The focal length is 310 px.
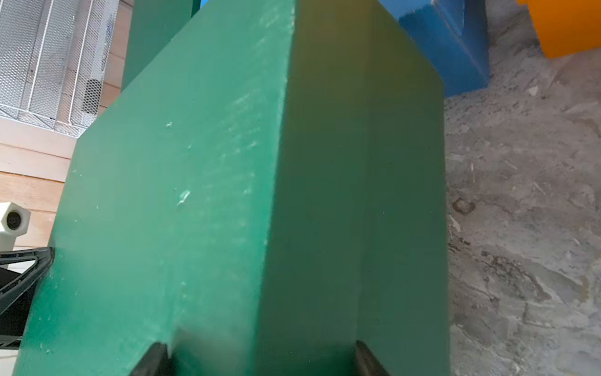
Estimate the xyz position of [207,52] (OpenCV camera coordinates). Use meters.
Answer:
(-0.041, -0.054, 0.128)

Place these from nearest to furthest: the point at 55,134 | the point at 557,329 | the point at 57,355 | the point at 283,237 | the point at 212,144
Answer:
1. the point at 283,237
2. the point at 212,144
3. the point at 57,355
4. the point at 557,329
5. the point at 55,134

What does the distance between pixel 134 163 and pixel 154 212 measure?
0.175ft

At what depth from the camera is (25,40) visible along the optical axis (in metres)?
0.536

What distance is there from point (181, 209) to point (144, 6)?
0.557 meters

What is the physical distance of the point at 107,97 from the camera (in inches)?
25.27

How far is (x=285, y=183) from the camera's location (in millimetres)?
84

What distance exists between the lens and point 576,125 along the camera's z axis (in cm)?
22.3

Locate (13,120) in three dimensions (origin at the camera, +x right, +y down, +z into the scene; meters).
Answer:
(-0.573, -0.125, 0.545)

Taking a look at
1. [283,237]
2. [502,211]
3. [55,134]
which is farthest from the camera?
[55,134]

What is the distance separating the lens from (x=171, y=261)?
0.113m

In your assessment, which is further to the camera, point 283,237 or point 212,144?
point 212,144

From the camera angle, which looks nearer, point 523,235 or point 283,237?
point 283,237

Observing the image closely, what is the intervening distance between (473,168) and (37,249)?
1.246 ft

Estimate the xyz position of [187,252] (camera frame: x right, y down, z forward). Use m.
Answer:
(-0.040, 0.021, 0.105)

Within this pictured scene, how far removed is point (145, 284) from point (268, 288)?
0.073 metres

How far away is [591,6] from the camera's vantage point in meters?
0.183

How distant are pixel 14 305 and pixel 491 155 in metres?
0.441

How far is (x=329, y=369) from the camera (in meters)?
0.090

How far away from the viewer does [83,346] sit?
160mm

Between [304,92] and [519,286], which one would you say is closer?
[304,92]

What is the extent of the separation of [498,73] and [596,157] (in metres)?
0.081

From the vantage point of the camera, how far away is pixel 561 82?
231 millimetres
